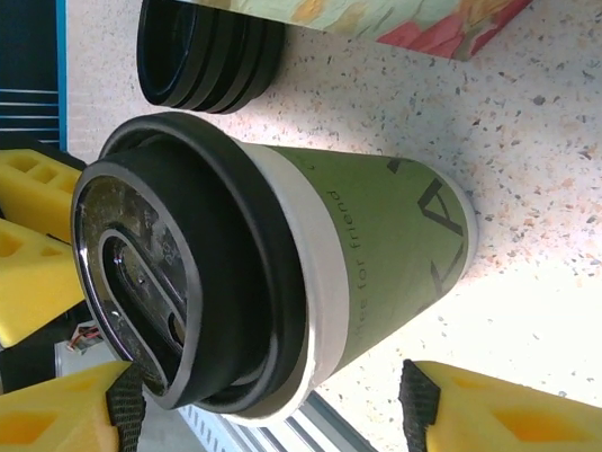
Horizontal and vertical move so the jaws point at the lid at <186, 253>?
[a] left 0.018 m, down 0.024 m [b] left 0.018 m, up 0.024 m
b

